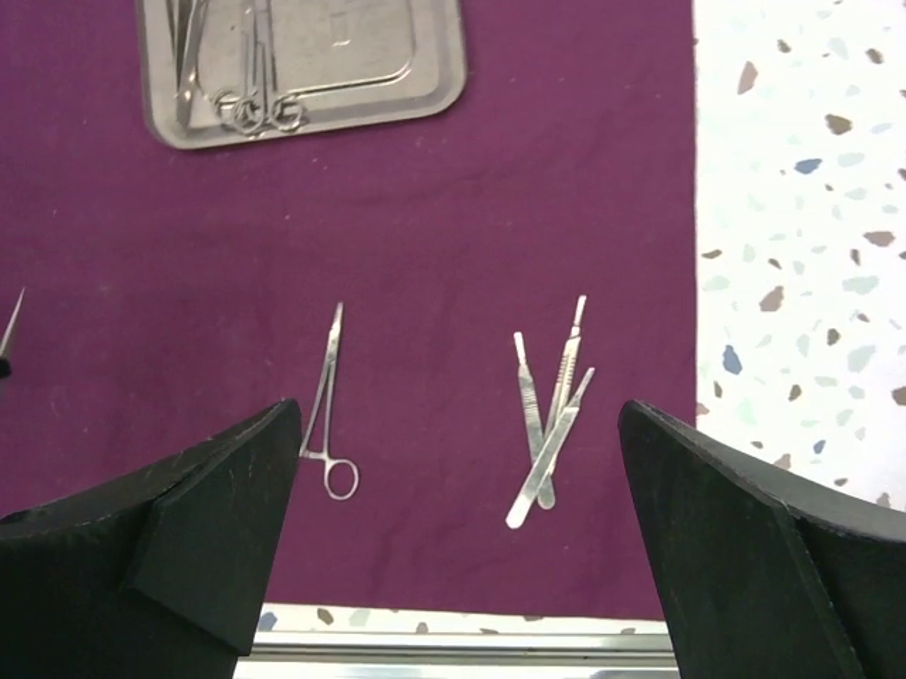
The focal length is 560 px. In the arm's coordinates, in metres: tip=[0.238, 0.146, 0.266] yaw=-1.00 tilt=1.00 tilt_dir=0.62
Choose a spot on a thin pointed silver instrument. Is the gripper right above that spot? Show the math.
Thin pointed silver instrument: at (527, 382)
Spot straight below the gripper: (486, 416)
Error right in the picture ≈ 0.029 m
Error up in the picture ≈ 0.024 m
Picture right, in the arm's axes = (cos(yaw), sin(yaw)) = (cos(-1.00), sin(-1.00)) = (0.540, -0.841)
Picture up, in the arm's axes = (-sin(yaw), cos(yaw)) = (0.841, 0.540)
Move = error right · picture right + error up · picture up = 0.029 · (0.540, -0.841) + 0.024 · (0.841, 0.540) = (0.036, -0.011) m
Goal = tip + move = (0.238, 0.146) + (0.036, -0.011) = (0.274, 0.135) m
Distance to move = √(0.036² + (-0.011)²) = 0.038 m
Lined up (within 0.02 m)? 0.038 ≥ 0.02, so no
